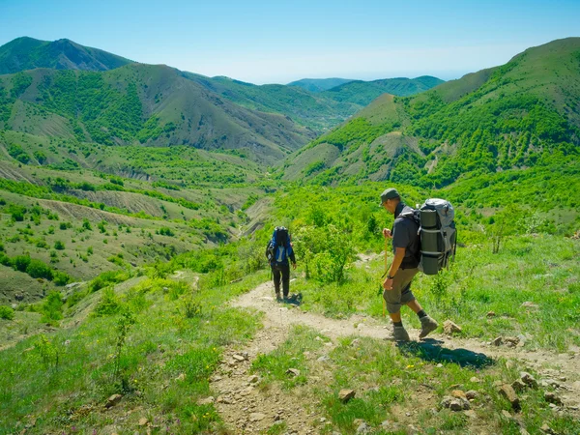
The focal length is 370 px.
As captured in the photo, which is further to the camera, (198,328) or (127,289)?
(127,289)

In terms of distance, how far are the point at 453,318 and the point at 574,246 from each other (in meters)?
7.22

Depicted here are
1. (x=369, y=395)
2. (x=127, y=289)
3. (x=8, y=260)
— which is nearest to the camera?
(x=369, y=395)

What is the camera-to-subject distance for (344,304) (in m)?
9.97

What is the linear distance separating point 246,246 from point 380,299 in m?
29.5

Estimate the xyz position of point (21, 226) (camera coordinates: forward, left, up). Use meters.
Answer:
(67.94, 48.96, -1.68)

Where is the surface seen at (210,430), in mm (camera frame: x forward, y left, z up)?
(5355, 1147, -3067)

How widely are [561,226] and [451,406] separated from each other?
1176 inches

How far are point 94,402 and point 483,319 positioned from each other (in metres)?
7.43

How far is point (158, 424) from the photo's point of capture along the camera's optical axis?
18.3 ft

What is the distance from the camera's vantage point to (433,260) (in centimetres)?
627

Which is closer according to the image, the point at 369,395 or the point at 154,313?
the point at 369,395

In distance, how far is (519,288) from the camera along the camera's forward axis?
29.0 feet

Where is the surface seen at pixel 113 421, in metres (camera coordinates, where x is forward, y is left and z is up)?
(5.86, 2.78, -3.22)

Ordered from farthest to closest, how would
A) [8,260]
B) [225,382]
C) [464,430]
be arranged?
[8,260] > [225,382] > [464,430]

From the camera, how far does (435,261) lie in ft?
20.6

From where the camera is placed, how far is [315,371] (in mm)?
6391

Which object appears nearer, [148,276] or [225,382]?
[225,382]

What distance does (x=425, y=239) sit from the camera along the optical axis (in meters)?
6.26

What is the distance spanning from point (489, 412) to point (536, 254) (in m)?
9.30

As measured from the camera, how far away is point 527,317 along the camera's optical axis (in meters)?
7.13

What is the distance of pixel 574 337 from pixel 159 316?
10542 millimetres

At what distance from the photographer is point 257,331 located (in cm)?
900
